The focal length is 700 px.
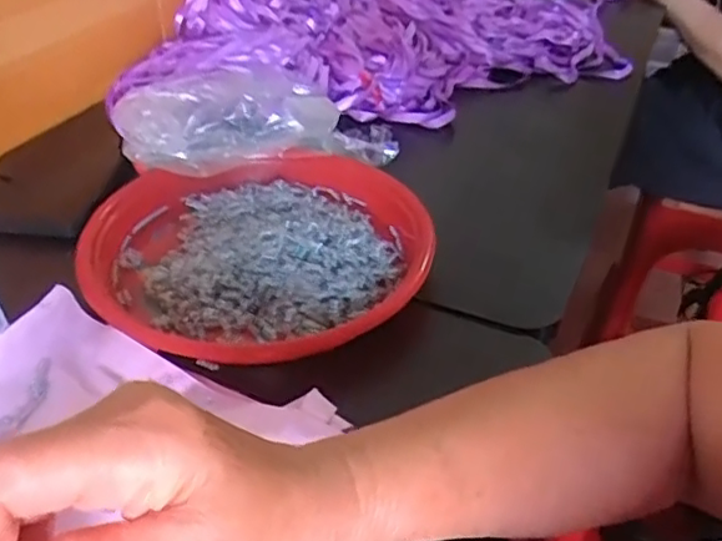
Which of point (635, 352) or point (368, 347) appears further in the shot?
point (368, 347)

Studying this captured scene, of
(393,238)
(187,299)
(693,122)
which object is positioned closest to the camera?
(187,299)

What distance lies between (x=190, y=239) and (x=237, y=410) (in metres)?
0.17

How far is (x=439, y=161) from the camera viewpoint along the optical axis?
727 millimetres

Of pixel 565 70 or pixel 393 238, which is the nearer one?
pixel 393 238

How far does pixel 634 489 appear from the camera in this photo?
0.32m

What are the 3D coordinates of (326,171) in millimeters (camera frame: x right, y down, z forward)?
(-29, -83, 588)

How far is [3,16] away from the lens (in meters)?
0.63

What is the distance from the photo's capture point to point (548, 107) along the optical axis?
785 mm

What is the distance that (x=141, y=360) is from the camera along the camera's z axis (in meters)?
0.41

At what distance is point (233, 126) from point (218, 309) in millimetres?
174

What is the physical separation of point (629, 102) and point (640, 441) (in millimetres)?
624

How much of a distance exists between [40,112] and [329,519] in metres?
0.59

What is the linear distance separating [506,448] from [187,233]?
0.32 m

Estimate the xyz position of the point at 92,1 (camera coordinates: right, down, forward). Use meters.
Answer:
(-0.269, -0.270, 0.708)

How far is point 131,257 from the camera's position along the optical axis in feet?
1.66

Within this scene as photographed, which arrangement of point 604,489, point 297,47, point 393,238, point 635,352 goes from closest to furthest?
point 604,489 < point 635,352 < point 393,238 < point 297,47

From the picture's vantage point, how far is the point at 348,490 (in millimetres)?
253

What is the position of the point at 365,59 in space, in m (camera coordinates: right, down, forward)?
(0.005, -0.209, 0.696)

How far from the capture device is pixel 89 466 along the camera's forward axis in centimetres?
20.0

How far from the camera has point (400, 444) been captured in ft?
0.92

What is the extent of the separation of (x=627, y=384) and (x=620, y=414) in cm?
1.9

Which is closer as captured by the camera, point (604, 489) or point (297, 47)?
point (604, 489)
